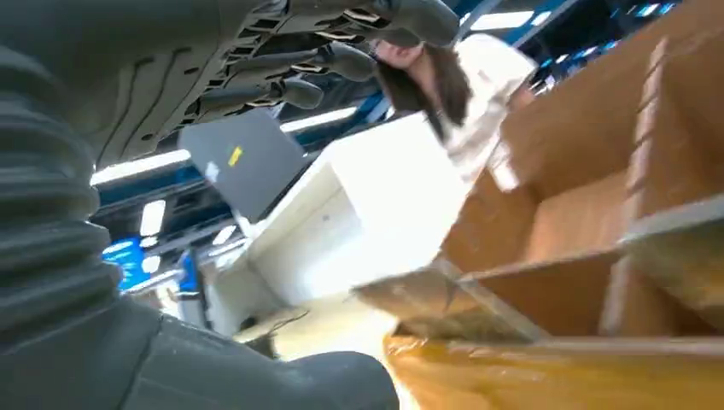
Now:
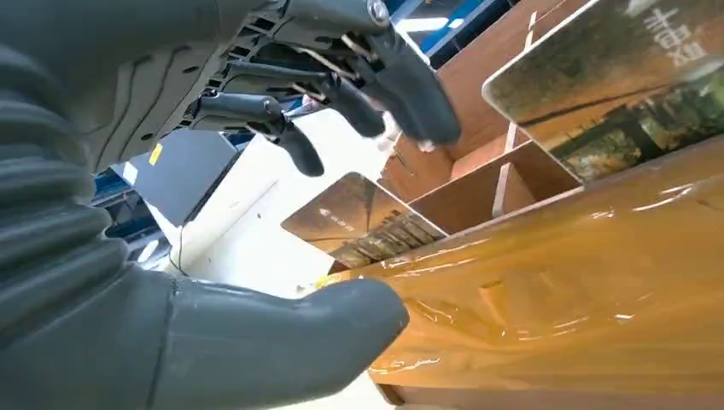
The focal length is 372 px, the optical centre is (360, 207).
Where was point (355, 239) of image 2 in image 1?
[432, 319]
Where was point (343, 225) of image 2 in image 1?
[420, 305]
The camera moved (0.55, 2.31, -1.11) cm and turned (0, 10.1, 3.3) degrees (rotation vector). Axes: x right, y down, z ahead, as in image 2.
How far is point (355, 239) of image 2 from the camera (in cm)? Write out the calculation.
Match in image 1: (432, 319)
Lens distortion: small
Corrected for the turn = (432, 319) rotated by (0, -10.1, -3.3) degrees = (372, 314)
Parallax in y = 314 - 239 = 75 px
Pixels from centre = 314 - 207 = 107 px
Depth = (focal length · move down - pixels from centre · move ahead) / parallax = (372 · 2.31 - 107 · (-1.11)) / 75 = (859.32 - (-118.77)) / 75 = 978.09 / 75 = 13.0 cm
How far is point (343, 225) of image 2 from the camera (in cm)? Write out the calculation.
Match in image 1: (420, 305)
Lens distortion: small
Corrected for the turn = (420, 305) rotated by (0, -10.1, -3.3) degrees = (359, 302)
Parallax in y = 302 - 225 = 77 px
Pixels from centre = 302 - 207 = 95 px
Depth = (focal length · move down - pixels from centre · move ahead) / parallax = (372 · 2.31 - 95 · (-1.11)) / 77 = (859.32 - (-105.45)) / 77 = 964.77 / 77 = 12.5 cm
